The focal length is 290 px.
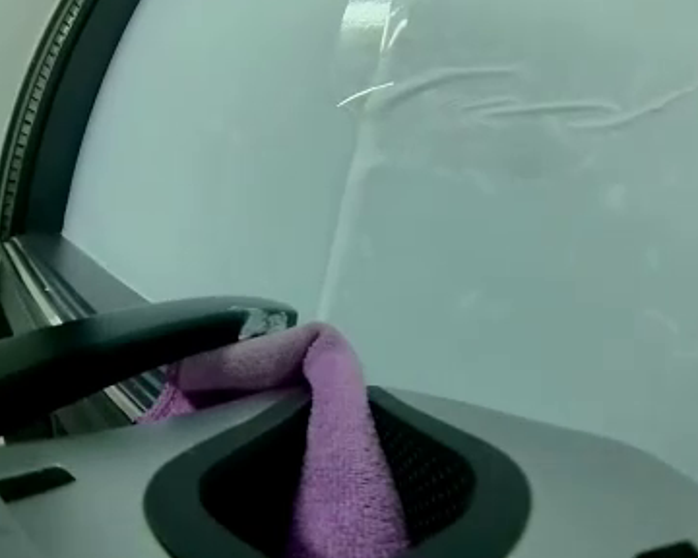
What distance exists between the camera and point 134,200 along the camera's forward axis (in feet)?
0.793

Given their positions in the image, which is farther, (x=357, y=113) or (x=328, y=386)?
(x=357, y=113)

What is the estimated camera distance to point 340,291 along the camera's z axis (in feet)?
0.558

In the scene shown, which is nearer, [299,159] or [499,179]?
[499,179]

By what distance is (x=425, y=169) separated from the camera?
0.148 meters

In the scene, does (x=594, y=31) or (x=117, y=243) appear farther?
(x=117, y=243)

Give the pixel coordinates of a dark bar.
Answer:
[125, 341]

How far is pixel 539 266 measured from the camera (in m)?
0.132

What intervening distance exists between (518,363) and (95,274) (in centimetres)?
39.4

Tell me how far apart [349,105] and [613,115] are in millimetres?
155

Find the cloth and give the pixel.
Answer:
(346, 504)

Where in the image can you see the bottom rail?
(45, 270)

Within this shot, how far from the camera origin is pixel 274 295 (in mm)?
187

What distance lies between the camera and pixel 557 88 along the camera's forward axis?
0.119 metres

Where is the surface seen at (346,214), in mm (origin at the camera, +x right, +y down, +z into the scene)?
(-2, -38, 166)

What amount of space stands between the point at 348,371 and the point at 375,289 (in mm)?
62

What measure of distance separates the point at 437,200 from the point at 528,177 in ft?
0.163

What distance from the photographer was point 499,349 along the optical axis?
0.463 ft

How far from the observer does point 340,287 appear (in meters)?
0.170

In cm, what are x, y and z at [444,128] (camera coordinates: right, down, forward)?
(5.3, -8.2, 14.3)
